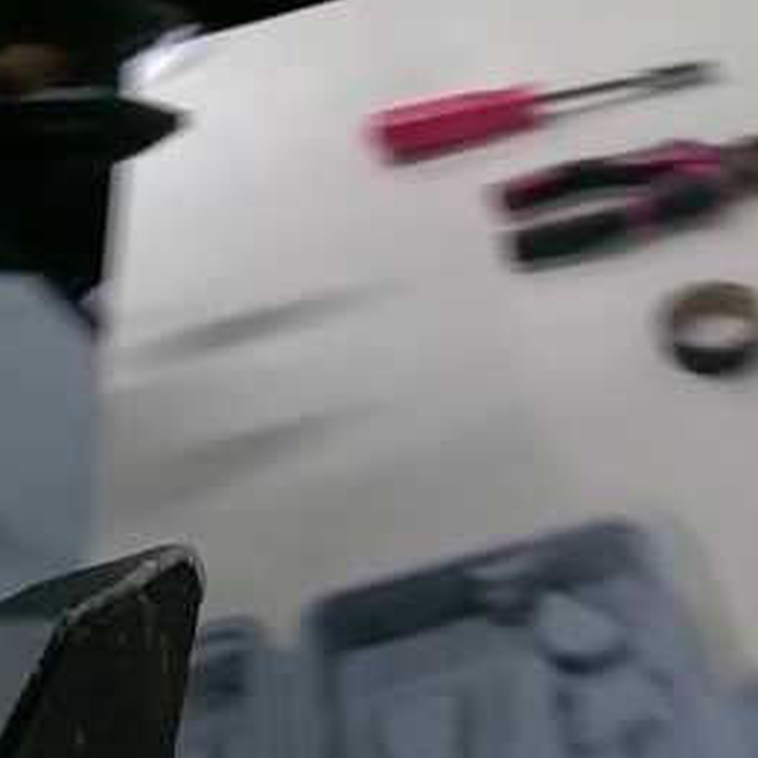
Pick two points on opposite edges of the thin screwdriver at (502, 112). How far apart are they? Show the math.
Actual size ≈ 17.5 cm
Edges: (378, 140), (708, 66)
Size in the image = √((708 - 378)² + (140 - 66)²) = 338 px
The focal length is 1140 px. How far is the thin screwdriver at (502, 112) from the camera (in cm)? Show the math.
Depth = focal length × actual size / size in the image = 1140 × 17.5 / 338 = 59.0 cm
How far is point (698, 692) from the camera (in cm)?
33.3
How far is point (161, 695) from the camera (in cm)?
9.2
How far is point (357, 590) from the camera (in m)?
0.379
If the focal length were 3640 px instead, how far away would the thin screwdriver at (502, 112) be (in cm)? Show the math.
Depth = focal length × actual size / size in the image = 3640 × 17.5 / 338 = 188.5 cm
